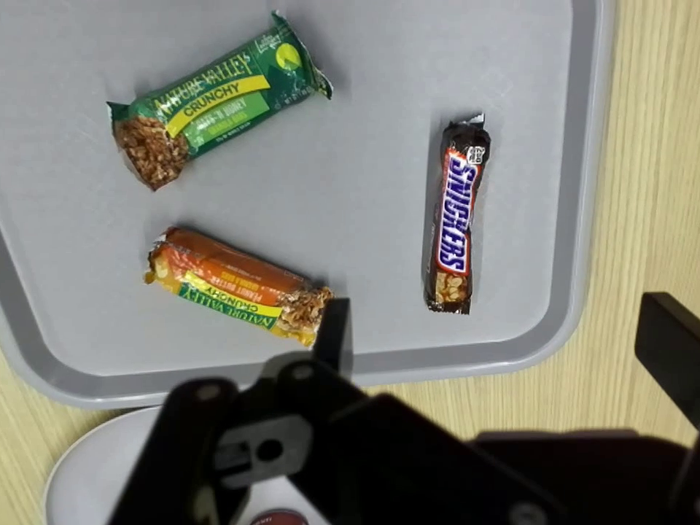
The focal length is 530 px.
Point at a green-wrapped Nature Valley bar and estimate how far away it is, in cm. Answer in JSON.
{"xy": [216, 103], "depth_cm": 30.4}
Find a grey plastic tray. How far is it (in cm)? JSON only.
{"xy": [307, 192], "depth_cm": 35.7}
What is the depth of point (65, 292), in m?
0.374
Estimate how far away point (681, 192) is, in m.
0.378
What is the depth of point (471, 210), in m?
0.342
